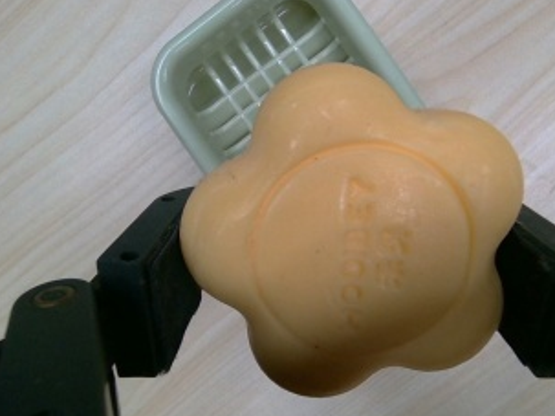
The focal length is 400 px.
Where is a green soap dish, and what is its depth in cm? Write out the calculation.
Pixel: (261, 37)
Endpoints: (158, 102), (375, 36)
Size in the image = sqrt((375 - 158)^2 + (102 - 36)^2) = 227 px
Actual size: about 8.9 cm
Distance = focal length * actual size / size in the image = 400 * 8.9 / 227 = 15.7 cm
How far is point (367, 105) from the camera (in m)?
0.070
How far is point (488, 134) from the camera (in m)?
0.075
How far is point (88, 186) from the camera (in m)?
0.192
